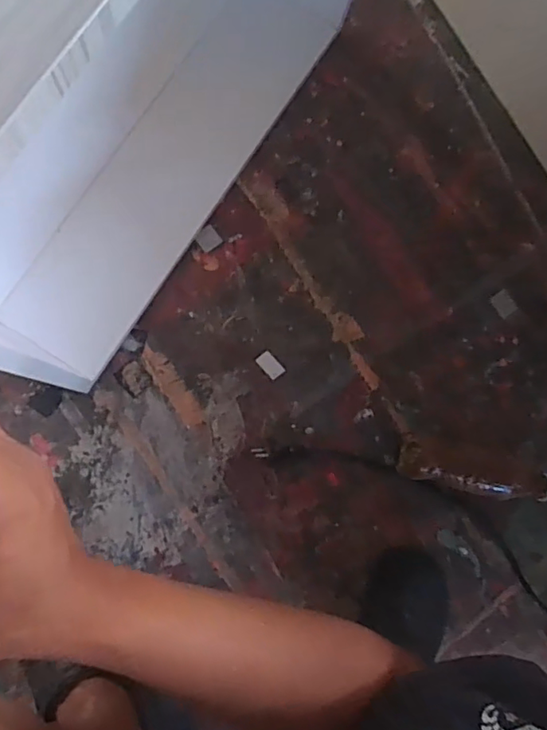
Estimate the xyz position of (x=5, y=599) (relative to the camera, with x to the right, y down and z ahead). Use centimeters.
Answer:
(-11.2, 9.8, 23.1)

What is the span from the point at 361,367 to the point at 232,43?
435mm

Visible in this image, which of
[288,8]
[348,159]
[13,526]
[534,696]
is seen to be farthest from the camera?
[348,159]

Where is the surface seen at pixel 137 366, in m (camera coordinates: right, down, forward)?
(-0.170, 0.003, 0.695)

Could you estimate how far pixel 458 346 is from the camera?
0.752 metres

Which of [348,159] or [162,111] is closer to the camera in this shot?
[162,111]

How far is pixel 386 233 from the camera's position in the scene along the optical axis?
746 mm

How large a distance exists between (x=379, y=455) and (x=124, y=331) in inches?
14.29

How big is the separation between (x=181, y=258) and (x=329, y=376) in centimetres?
24.3

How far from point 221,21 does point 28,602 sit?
674mm

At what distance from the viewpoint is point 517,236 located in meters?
0.769

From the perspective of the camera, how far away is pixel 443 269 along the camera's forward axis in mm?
746

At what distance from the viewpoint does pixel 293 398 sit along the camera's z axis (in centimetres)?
71.6

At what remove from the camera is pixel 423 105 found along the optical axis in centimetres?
77.2

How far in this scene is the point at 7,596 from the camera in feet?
0.757

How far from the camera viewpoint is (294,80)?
2.375 ft

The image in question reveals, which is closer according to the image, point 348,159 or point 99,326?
point 99,326

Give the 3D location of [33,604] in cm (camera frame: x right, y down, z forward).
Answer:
(-10.3, 10.2, 23.7)

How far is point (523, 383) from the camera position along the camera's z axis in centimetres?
76.7

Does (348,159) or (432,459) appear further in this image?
(348,159)

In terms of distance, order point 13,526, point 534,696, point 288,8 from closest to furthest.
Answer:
1. point 13,526
2. point 534,696
3. point 288,8

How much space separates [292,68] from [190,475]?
53.4 cm

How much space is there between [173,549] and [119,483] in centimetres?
10.5
